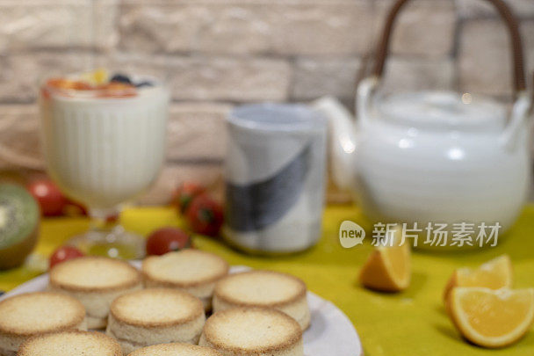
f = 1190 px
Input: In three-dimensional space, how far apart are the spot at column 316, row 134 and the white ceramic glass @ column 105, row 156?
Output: 5.7 in
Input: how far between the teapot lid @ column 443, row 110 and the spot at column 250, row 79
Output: 6.1 in
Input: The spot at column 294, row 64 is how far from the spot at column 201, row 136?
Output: 3.6 in
